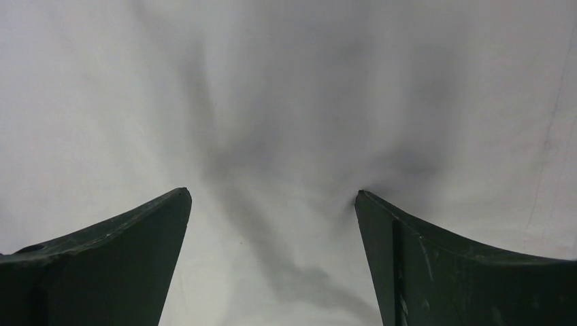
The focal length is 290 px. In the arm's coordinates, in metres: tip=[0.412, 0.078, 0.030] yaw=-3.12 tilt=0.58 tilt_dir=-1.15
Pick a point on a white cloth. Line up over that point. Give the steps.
White cloth: pixel (277, 104)
Going straight down, the gripper lands at: (281, 185)
Offset right in the picture ≈ -0.001 m
Offset up in the picture ≈ 0.044 m
Picture right, in the arm's axes = (cos(yaw), sin(yaw)) = (cos(-3.12), sin(-3.12)) = (-1.000, -0.022)
Picture up, in the arm's axes = (-sin(yaw), cos(yaw)) = (0.022, -1.000)
Move = offset right × picture right + offset up × picture up = -0.001 × (-1.000, -0.022) + 0.044 × (0.022, -1.000) = (0.002, -0.044) m
Target = tip + move = (0.412, 0.078) + (0.002, -0.044) = (0.414, 0.034) m
Distance to move = √(0.002² + (-0.044)²) = 0.044 m
Lined up before moving (within 0.02 m)? 0.044 ≥ 0.02, so no
